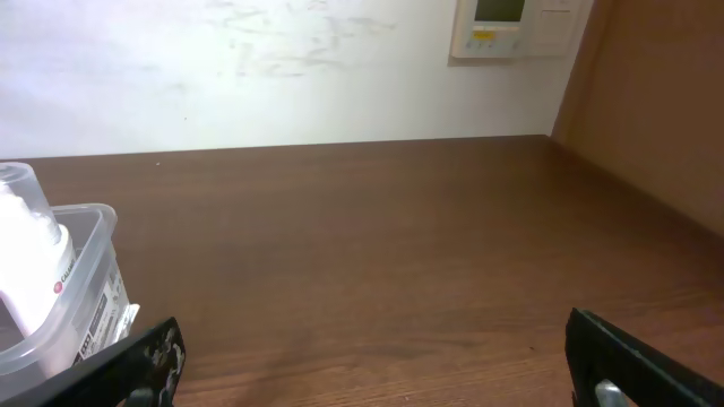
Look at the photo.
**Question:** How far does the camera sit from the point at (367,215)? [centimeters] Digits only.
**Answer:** 44.2

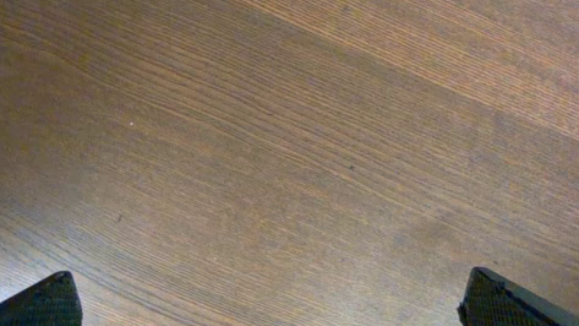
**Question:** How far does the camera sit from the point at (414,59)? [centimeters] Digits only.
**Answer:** 33.3

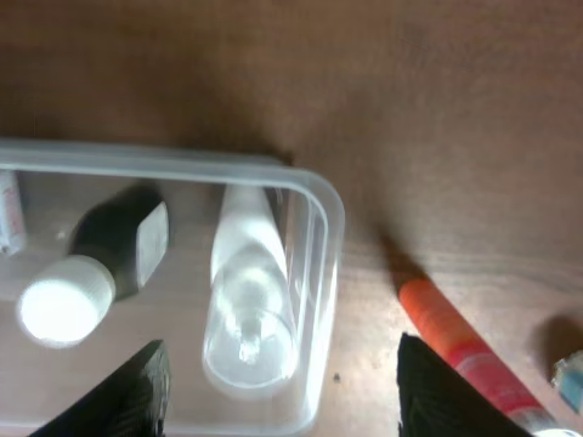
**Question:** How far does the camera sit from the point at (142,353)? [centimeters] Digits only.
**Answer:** 8.2

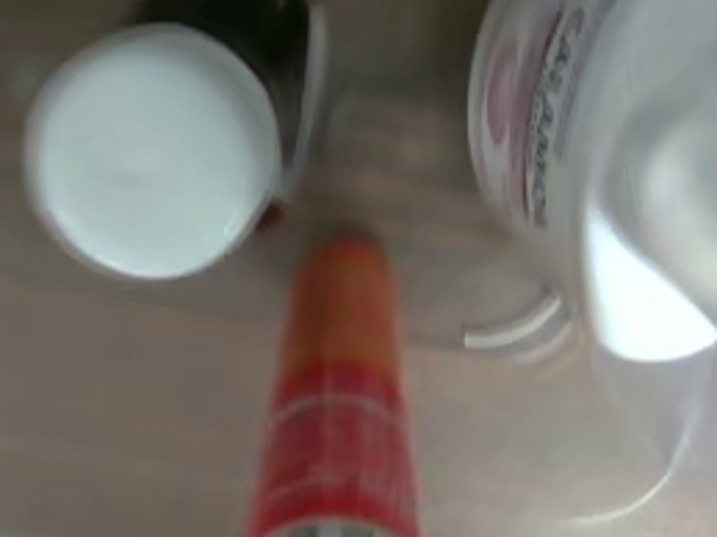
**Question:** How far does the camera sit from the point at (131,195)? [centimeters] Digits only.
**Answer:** 11.1

